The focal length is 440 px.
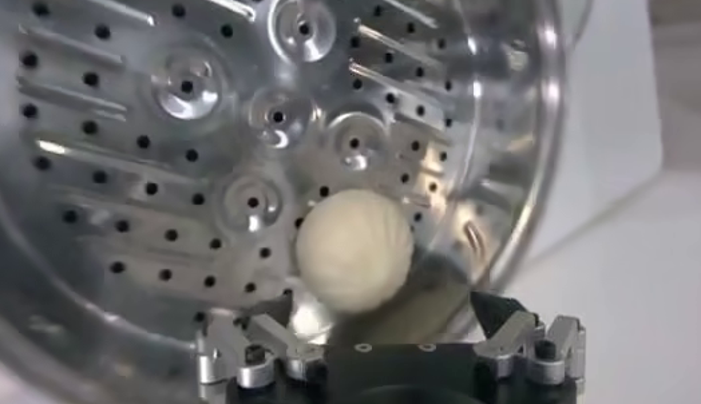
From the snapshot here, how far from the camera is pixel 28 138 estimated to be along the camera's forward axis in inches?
8.35

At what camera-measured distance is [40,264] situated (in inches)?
8.87

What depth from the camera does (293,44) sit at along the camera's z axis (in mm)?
250

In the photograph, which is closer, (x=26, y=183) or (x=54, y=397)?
(x=54, y=397)

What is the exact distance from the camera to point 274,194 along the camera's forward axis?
0.265 metres

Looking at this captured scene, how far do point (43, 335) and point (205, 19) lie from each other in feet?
0.540

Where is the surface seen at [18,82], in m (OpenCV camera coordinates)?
(-0.152, -0.055, 0.204)

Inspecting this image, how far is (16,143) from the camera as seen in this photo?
210mm

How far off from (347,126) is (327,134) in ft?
0.046

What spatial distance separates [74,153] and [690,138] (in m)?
0.884

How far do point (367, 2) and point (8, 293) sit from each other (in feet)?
0.764

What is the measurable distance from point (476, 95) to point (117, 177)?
0.741ft

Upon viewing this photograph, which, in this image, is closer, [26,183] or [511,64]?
[26,183]

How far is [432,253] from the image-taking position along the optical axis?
0.305 m

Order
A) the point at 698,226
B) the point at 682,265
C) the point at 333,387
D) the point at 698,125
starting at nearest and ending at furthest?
the point at 333,387 → the point at 682,265 → the point at 698,226 → the point at 698,125

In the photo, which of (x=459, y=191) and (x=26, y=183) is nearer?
(x=26, y=183)

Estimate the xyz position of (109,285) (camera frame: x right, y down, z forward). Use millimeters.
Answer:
(-132, 46, 243)

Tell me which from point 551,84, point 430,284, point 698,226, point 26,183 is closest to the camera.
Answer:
point 26,183

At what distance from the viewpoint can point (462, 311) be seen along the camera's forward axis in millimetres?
268

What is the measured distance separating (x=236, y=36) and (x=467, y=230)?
185 millimetres

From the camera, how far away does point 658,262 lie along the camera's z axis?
51.0cm

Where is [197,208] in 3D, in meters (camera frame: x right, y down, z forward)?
(-0.087, 0.003, 0.253)

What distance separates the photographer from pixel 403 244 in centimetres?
25.8
